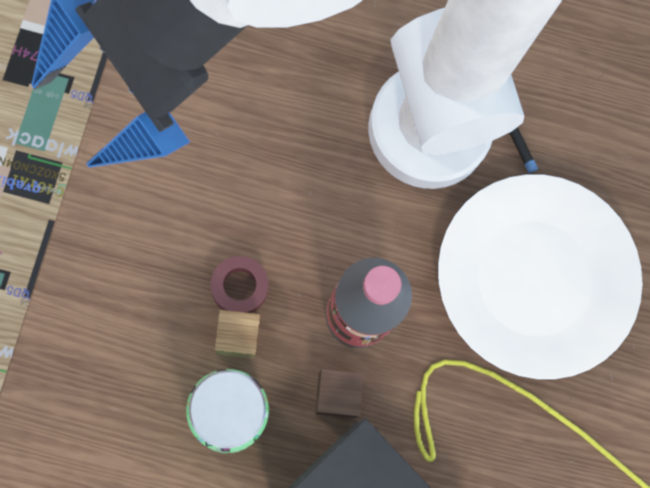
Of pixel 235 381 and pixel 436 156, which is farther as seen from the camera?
pixel 436 156

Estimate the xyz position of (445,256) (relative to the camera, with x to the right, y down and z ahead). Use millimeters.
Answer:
(118, 12, 1015)

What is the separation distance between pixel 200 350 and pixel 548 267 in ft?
1.171

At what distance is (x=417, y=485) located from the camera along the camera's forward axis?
2.970ft

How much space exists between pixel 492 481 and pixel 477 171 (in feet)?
1.017

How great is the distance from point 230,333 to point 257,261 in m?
0.089

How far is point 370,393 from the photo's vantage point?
39.46 inches

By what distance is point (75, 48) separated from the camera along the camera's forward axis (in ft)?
2.408

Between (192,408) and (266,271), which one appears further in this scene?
(266,271)

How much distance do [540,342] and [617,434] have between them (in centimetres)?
11.6

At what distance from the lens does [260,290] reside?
3.265ft

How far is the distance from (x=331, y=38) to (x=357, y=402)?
14.95 inches

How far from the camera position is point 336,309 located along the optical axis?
2.996 feet

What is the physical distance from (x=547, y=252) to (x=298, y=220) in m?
0.253

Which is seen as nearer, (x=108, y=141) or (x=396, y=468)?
(x=396, y=468)

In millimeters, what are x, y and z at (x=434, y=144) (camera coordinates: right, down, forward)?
(97, -88, 916)

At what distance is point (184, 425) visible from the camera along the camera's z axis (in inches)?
38.62

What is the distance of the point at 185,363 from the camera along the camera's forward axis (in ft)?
3.259

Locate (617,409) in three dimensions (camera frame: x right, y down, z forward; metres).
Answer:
(0.288, 0.163, 1.019)

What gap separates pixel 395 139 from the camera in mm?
1022

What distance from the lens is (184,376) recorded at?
39.00 inches
